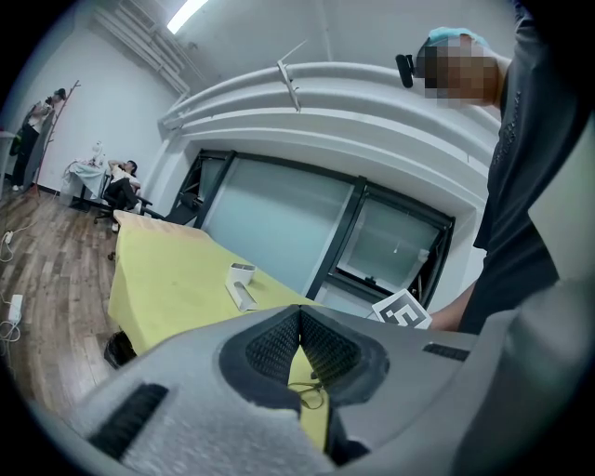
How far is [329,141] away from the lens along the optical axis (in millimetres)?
993

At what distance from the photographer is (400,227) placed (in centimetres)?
116.1

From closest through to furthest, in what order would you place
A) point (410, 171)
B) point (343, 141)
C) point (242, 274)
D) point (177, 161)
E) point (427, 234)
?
1. point (242, 274)
2. point (410, 171)
3. point (343, 141)
4. point (427, 234)
5. point (177, 161)

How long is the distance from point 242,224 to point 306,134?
112.2 cm

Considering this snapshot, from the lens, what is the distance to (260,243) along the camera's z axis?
4.603ft

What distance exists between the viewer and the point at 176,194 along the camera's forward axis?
1824mm

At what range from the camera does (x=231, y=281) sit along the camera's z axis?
1.847ft

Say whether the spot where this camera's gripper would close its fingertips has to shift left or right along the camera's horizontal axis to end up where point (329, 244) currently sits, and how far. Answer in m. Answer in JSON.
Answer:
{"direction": "right", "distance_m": 0.278}

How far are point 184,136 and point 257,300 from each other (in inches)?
120.12

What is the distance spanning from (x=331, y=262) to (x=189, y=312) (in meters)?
0.97

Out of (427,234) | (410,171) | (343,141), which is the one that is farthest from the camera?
(427,234)

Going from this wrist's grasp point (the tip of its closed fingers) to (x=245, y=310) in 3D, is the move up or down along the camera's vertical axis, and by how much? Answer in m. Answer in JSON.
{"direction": "down", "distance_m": 0.211}

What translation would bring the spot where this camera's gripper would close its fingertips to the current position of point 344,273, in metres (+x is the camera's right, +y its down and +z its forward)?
(0.446, 0.310, 1.173)

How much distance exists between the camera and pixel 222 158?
173.3 cm

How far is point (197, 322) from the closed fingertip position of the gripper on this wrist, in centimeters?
37.7

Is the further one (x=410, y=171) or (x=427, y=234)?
(x=427, y=234)

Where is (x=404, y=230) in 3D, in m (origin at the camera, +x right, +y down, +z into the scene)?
(1.026, -0.056, 1.145)

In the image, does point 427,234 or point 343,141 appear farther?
point 427,234

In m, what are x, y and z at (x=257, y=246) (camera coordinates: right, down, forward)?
(-0.401, 0.112, 1.406)

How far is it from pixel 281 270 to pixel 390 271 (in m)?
1.06

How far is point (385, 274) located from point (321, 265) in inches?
26.82

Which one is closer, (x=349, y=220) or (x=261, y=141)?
(x=349, y=220)

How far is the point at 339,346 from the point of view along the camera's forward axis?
61 mm

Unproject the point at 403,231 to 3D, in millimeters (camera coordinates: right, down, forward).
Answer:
(1016, -38, 1148)

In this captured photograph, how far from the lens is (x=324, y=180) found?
131.6 cm

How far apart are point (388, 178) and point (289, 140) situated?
898 mm

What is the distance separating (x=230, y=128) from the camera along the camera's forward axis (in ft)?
4.70
